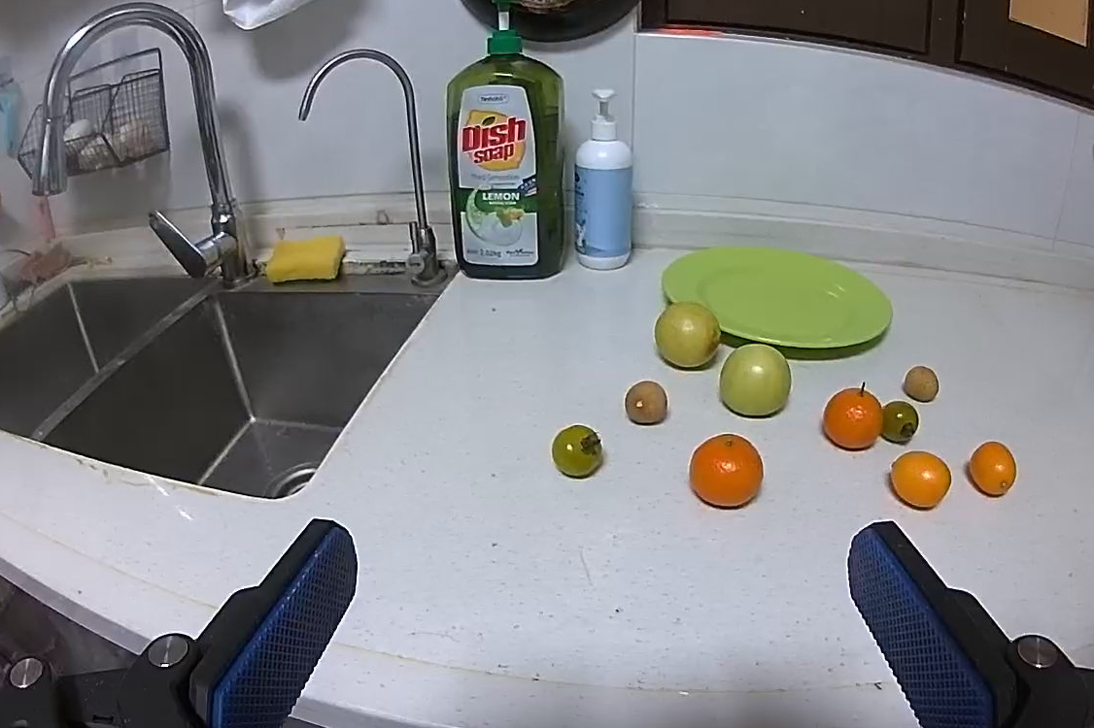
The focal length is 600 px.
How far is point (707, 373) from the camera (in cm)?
45.3
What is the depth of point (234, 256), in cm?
64.2
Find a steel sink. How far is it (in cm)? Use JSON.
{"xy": [153, 365], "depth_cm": 54.0}
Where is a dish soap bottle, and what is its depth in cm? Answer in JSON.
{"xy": [506, 173], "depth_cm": 54.4}
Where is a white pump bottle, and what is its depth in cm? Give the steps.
Position in the image: (603, 191)
Endpoints: (573, 179), (632, 179)
Size in pixels = 632 - 573 = 59 px
Physical size ≈ 6.0 cm
Depth = focal length · physical size / size in pixels = 600 · 6.0 / 59 = 61.0 cm
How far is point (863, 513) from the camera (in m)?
0.317
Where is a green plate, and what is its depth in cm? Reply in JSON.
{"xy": [842, 302], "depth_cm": 54.8}
